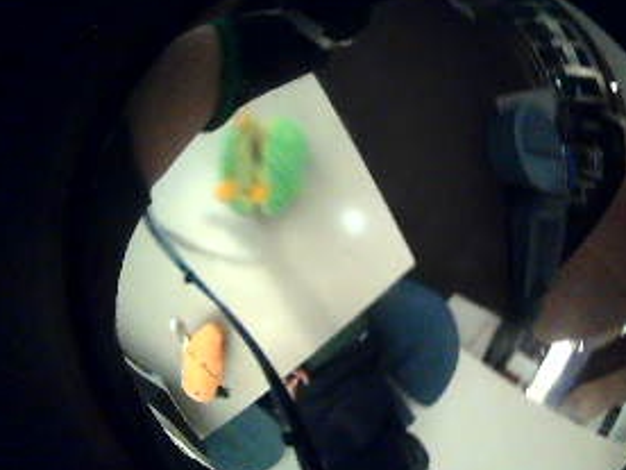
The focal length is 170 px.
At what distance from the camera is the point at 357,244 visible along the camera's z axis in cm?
20.7

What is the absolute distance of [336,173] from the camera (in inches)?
7.55

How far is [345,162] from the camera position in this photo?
18.9 centimetres

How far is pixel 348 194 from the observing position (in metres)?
0.20

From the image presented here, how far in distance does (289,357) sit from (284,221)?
0.20 meters

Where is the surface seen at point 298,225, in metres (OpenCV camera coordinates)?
(-0.017, -0.010, 0.195)

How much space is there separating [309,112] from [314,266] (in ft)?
0.59

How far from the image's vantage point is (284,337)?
0.711 ft

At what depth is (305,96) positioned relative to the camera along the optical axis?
0.17 metres

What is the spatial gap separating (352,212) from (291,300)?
0.13 meters

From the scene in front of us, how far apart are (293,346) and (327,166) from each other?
0.24m

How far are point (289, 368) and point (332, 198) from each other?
258mm

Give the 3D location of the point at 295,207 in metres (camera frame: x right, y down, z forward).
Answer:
(-0.019, -0.030, 0.192)

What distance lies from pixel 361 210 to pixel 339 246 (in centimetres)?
5.2

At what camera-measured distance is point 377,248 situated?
213 mm

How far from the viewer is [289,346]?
0.22 meters

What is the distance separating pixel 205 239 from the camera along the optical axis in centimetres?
18.1

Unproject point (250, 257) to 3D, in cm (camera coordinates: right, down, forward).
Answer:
(-7.0, 2.4, 19.0)
